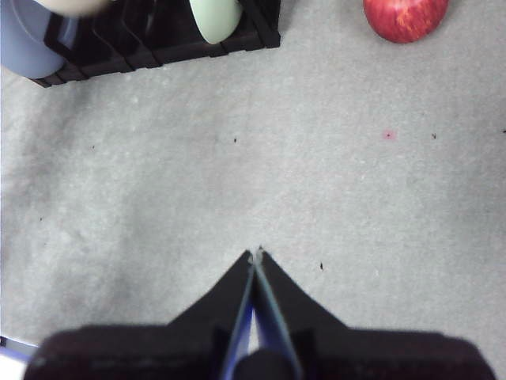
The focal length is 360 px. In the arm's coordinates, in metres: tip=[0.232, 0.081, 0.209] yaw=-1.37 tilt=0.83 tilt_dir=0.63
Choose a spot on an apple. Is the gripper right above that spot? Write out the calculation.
Apple: pixel (401, 21)
Where the gripper would land: (351, 296)
Error right in the picture: about 0.068 m
Error up in the picture: about 0.217 m
Picture right, in the arm's axes = (cos(yaw), sin(yaw)) = (cos(-1.37), sin(-1.37)) = (0.199, -0.980)
Picture up, in the arm's axes = (-sin(yaw), cos(yaw)) = (0.980, 0.199)
Move = error right * picture right + error up * picture up = 0.068 * (0.199, -0.980) + 0.217 * (0.980, 0.199) = (0.226, -0.023) m
Goal = tip + move = (0.232, 0.081) + (0.226, -0.023) = (0.458, 0.058) m
Length of the move = sqrt(0.226^2 + (-0.023)^2) = 0.227 m
Lined up (within 0.02 m)? 0.227 >= 0.02, so no
